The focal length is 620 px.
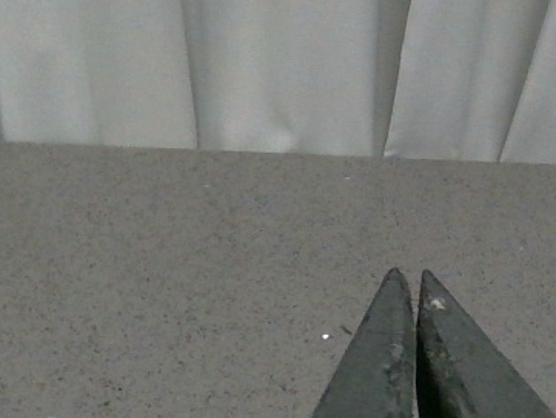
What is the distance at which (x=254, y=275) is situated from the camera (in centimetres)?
50.8

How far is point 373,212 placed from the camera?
574mm

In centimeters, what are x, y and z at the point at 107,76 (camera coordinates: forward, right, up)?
(62.6, -16.9, 13.2)

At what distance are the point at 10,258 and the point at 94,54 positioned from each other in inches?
8.30

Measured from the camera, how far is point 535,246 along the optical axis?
531 mm

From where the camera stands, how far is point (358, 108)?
62.3 centimetres

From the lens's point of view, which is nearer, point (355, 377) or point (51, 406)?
point (355, 377)

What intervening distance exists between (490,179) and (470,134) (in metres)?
0.053

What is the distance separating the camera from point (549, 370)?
0.423 metres

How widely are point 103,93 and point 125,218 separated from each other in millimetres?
147

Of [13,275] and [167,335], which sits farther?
[13,275]

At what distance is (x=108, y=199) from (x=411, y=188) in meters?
0.291

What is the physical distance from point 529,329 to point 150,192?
0.363 m

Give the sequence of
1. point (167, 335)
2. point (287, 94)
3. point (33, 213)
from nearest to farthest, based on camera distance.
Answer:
point (167, 335) → point (33, 213) → point (287, 94)

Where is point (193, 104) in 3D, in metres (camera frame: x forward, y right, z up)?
(0.642, -0.086, 0.108)

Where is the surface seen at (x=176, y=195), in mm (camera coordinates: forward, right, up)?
(600, -95, 14)

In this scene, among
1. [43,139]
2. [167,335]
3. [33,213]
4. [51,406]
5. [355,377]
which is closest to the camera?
[355,377]

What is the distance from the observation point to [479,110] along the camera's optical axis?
61.6 cm

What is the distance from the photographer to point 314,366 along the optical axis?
43.3 cm

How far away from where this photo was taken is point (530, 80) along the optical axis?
57.0 cm

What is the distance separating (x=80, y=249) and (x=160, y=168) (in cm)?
13.3

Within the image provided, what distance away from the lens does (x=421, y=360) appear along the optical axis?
3.41 inches

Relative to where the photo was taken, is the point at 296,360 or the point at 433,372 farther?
the point at 296,360
